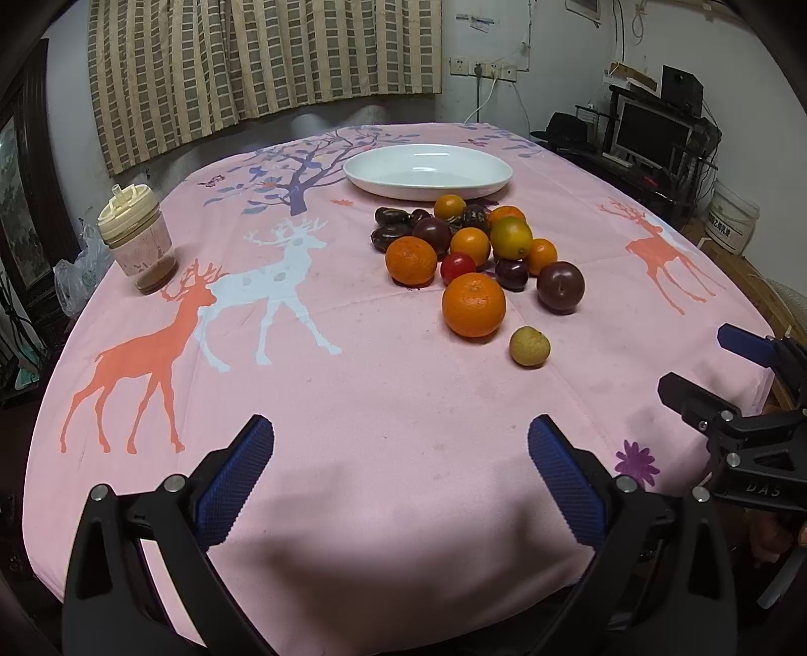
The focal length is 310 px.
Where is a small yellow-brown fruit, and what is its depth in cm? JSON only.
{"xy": [530, 346], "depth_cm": 18.6}
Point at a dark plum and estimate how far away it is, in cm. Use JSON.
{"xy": [560, 288], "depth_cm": 21.4}
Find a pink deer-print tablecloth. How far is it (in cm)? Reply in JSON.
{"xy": [303, 353], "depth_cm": 21.1}
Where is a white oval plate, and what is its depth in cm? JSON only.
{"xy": [427, 170], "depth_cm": 46.2}
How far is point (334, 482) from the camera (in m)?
0.146
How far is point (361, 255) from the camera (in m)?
0.298
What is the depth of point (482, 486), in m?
0.140
